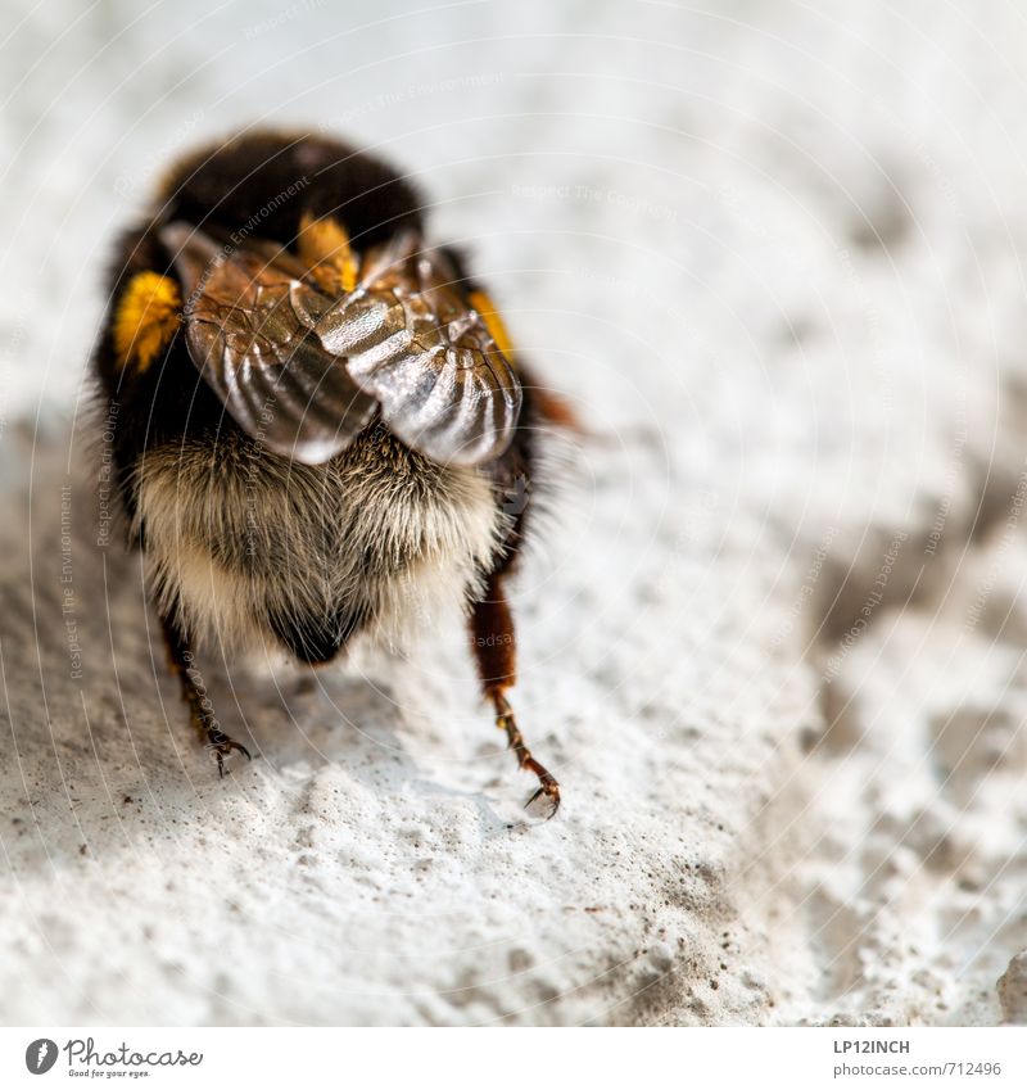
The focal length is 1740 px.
<question>Along the viewing direction, how far away is the bumblebee? (in m) No need to be exact. Return JSON.</question>
<answer>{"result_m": 0.03}</answer>
<question>Can you tell how far the spot at 990,917 is from the camera? (in m) No need to be exact. Return JSON.</question>
<answer>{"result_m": 0.04}</answer>
<question>Depth to the spot at 136,141, please. (in m) No need to be exact. Return JSON.</question>
<answer>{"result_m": 0.05}</answer>
<question>Is the camera more than 0.08 meters away from the spot at 40,437? Return JSON.</question>
<answer>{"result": false}</answer>
<question>Tell me the distance between the spot at 379,922 and the bumblebee at 313,420. (in m) No need to be exact. Return JSON.</question>
<answer>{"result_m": 0.01}</answer>
<question>Estimate the camera's range to the spot at 379,922. (in m) No need to be exact. Return JSON.</question>
<answer>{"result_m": 0.04}</answer>
